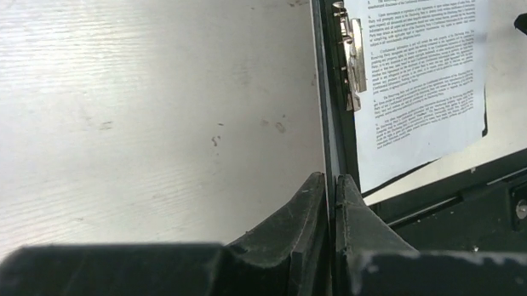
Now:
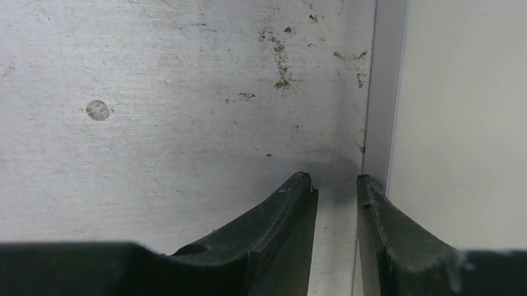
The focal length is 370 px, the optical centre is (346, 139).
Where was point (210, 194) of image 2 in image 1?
[231, 27]
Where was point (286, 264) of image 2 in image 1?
on the gripper
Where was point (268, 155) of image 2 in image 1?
[252, 7]
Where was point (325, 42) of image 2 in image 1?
out of view
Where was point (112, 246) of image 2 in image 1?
on the gripper
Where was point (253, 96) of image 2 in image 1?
out of view
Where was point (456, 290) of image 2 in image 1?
on the gripper
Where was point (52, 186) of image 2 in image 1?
[168, 23]
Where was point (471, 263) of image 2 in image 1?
on the gripper
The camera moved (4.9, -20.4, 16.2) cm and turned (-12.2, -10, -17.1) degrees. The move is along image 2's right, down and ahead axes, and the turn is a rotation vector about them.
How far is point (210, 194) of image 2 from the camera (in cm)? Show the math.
In image 1: (231, 27)
Lens distortion: small
Corrected for the turn = (231, 27) rotated by (12.2, 10, 17.1) degrees = (342, -83)
Parallax in y = -83 - 194 = -277 px
Pixels from centre = -83 - 139 = -222 px
Depth = (focal length * move down - pixels from centre * move ahead) / parallax = (370 * (-20.4) - (-222) * 16.2) / (-277) = (-7548 - (-3596.4)) / (-277) = -3951.6 / (-277) = 14.3 cm
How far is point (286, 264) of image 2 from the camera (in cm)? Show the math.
In image 1: it moves with the camera, so can't triangulate
Depth ~ 9.2 cm
